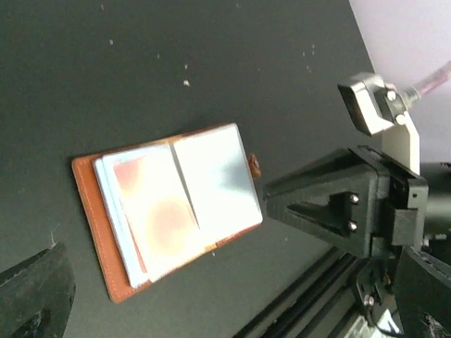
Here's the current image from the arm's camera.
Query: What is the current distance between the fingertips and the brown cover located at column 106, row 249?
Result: roughly 18.3 cm
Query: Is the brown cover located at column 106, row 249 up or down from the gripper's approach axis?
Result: down
